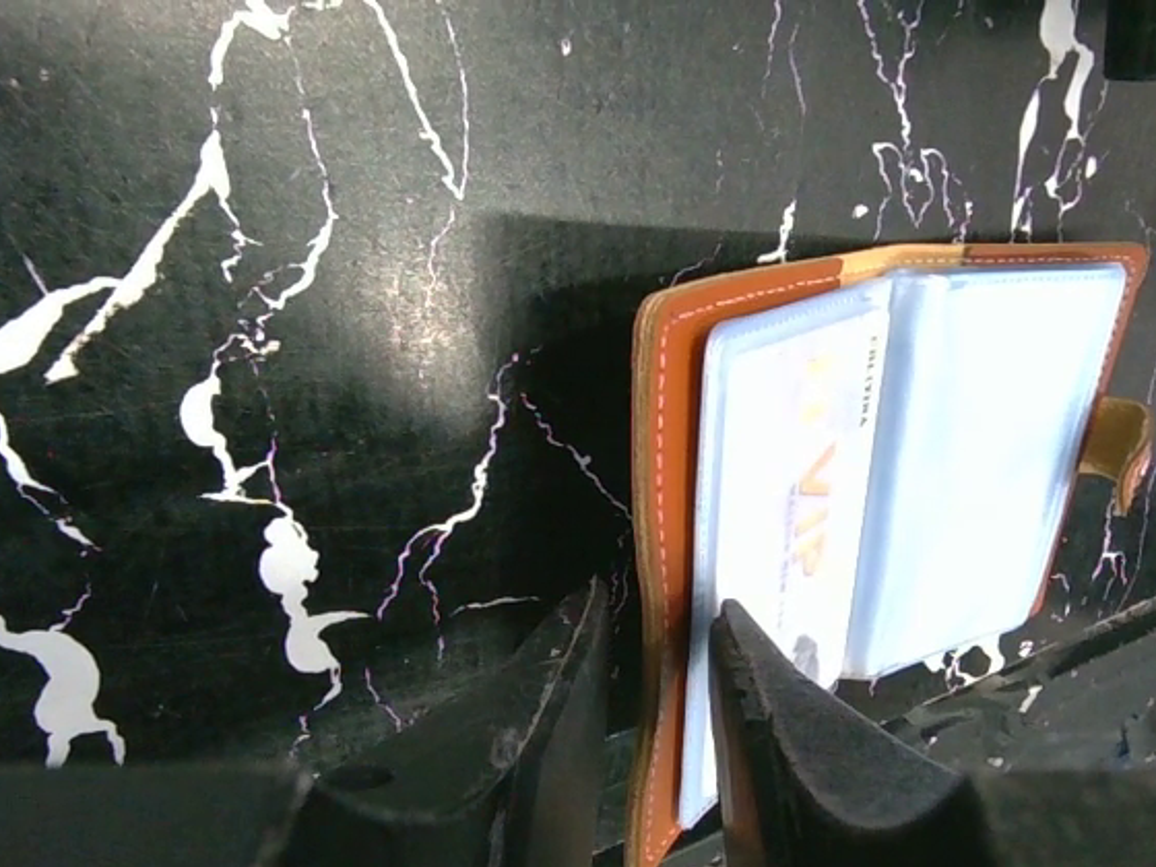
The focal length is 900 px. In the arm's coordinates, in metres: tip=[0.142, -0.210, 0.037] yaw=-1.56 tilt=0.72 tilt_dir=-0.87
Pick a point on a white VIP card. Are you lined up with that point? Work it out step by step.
White VIP card: pixel (795, 356)
Where the gripper would land if lowered vertically: (652, 610)
Error right in the picture: about 0.029 m
Error up in the picture: about 0.039 m
Picture right, in the arm's axes = (cos(yaw), sin(yaw)) = (cos(-1.56), sin(-1.56)) = (0.011, -1.000)
Picture up, in the arm's axes = (-sin(yaw), cos(yaw)) = (1.000, 0.011)
Move = error right * picture right + error up * picture up = 0.029 * (0.011, -1.000) + 0.039 * (1.000, 0.011) = (0.039, -0.029) m
Target = tip + move = (0.142, -0.210) + (0.039, -0.029) = (0.181, -0.239) m
Distance to move = sqrt(0.039^2 + (-0.029)^2) = 0.049 m
Lined up (within 0.02 m)? 0.049 >= 0.02, so no
